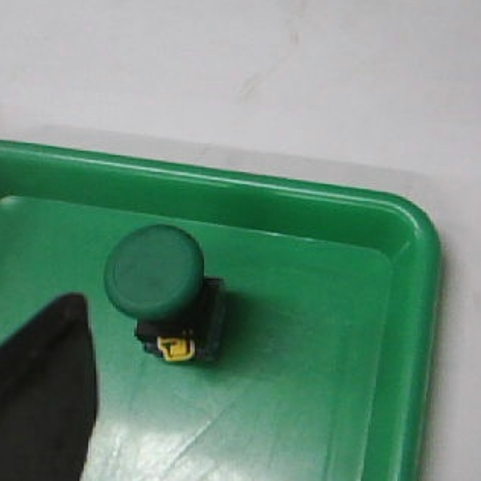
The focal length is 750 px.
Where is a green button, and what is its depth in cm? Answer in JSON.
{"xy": [156, 268], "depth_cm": 28.5}
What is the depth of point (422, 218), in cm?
34.3
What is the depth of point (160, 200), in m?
0.374
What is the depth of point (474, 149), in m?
0.389
